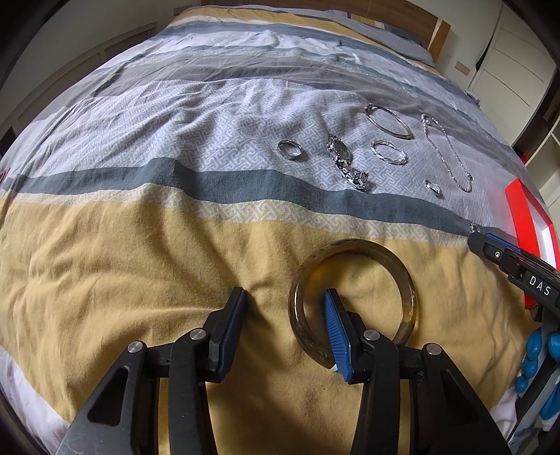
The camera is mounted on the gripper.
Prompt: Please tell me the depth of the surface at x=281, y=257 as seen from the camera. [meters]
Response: 0.12 m

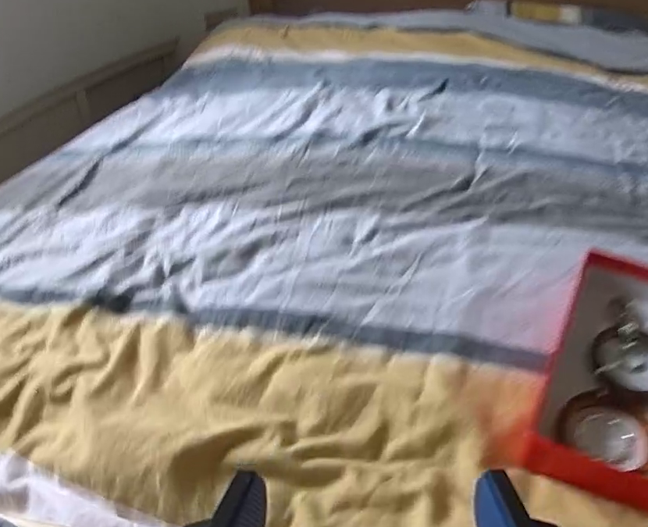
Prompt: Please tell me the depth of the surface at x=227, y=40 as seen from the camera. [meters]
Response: 1.56 m

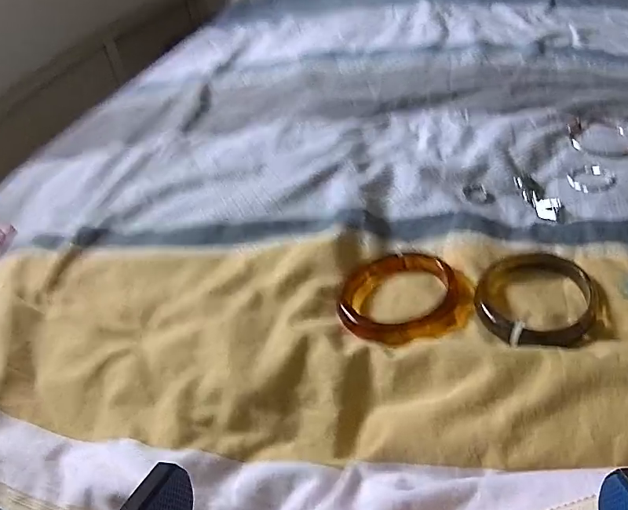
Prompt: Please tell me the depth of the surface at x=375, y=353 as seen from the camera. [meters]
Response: 0.26 m

